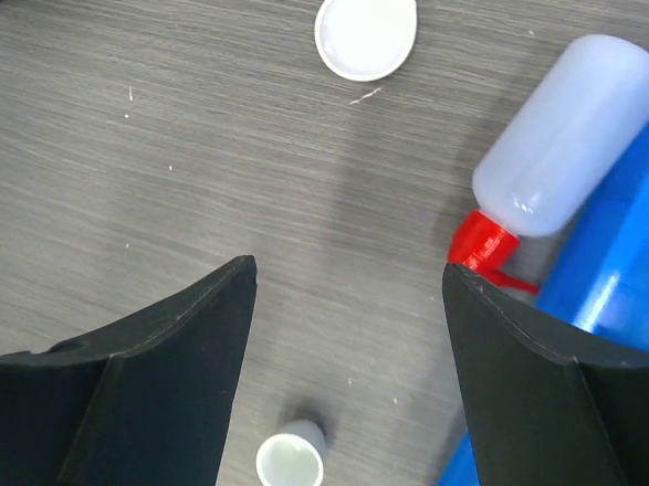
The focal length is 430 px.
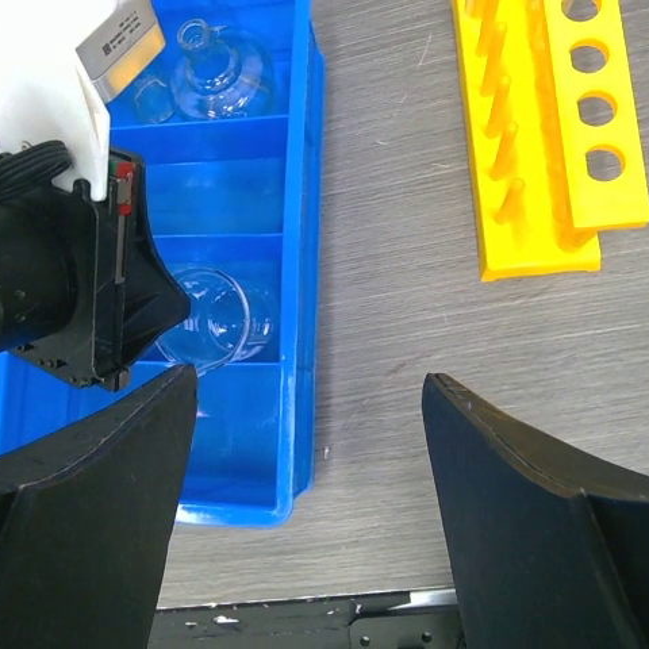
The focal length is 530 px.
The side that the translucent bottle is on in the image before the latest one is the right.
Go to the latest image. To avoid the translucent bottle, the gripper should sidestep right.
